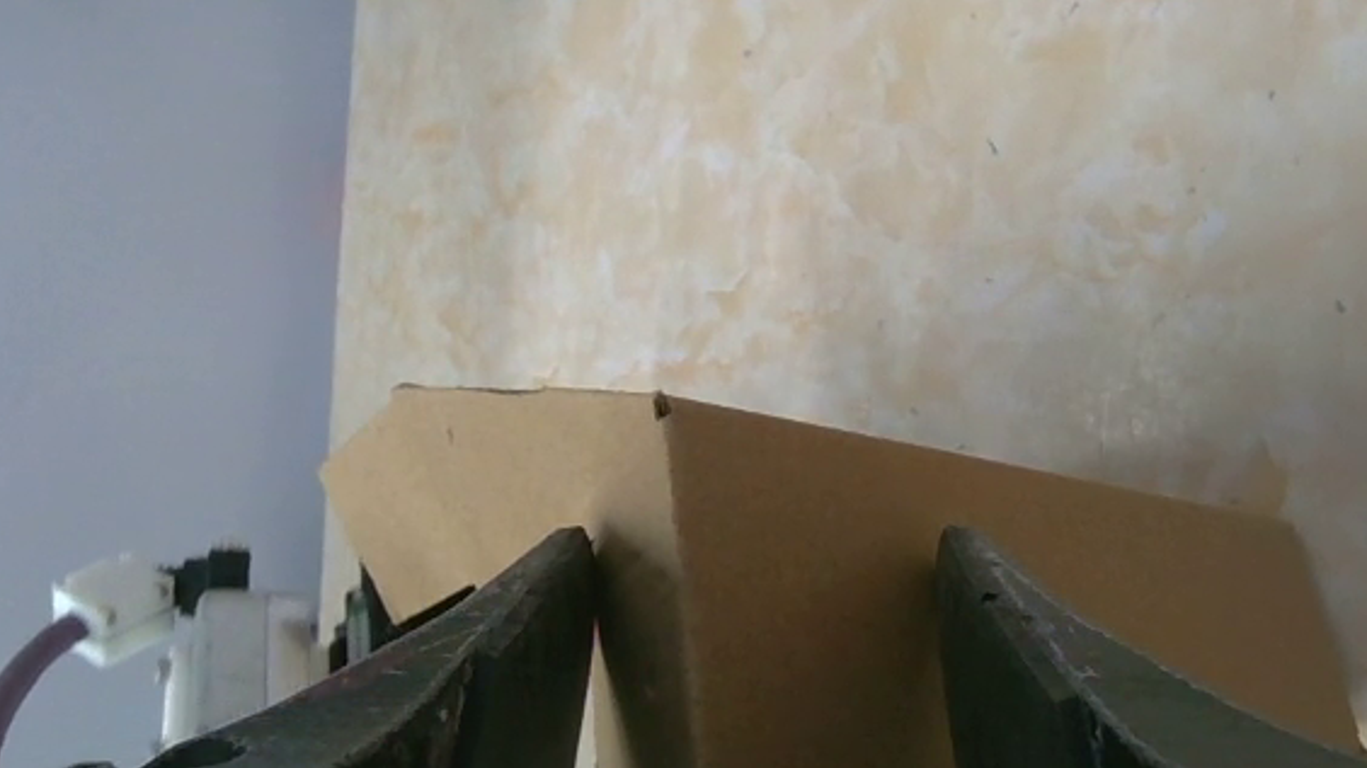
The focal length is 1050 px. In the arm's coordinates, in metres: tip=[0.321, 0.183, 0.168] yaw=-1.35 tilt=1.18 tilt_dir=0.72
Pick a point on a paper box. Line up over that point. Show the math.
Paper box: pixel (762, 522)
Going straight down, the gripper lands at: (768, 546)
Error right in the image ≈ 0.012 m
Error up in the image ≈ 0.003 m
Image right, in the arm's axes = (cos(yaw), sin(yaw)) = (cos(-1.35), sin(-1.35)) = (0.219, -0.976)
Image up, in the arm's axes = (-sin(yaw), cos(yaw)) = (0.976, 0.219)
Move = error right × image right + error up × image up = 0.012 × (0.219, -0.976) + 0.003 × (0.976, 0.219) = (0.006, -0.011) m
Goal = tip + move = (0.321, 0.183) + (0.006, -0.011) = (0.327, 0.172) m
Distance to move = √(0.006² + (-0.011)²) = 0.013 m
Lined up to begin with (within 0.02 m)? 0.013 < 0.02, so yes
